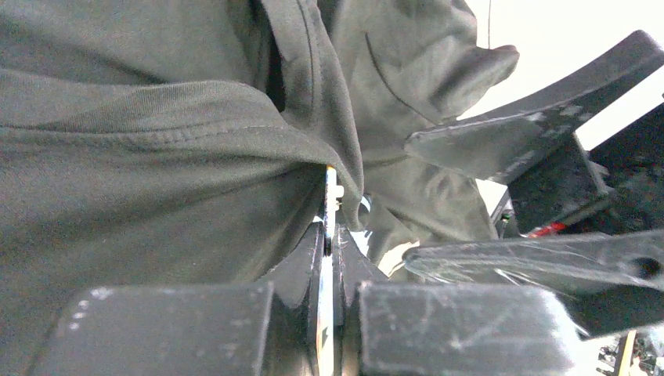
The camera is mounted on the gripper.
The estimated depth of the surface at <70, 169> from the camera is 127 millimetres.
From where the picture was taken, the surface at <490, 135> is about 180 millimetres away.
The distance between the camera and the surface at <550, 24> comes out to 455 millimetres.
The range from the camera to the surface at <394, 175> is 246 millimetres.
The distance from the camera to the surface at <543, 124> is 172 millimetres.
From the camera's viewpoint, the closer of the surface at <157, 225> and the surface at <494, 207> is the surface at <157, 225>.
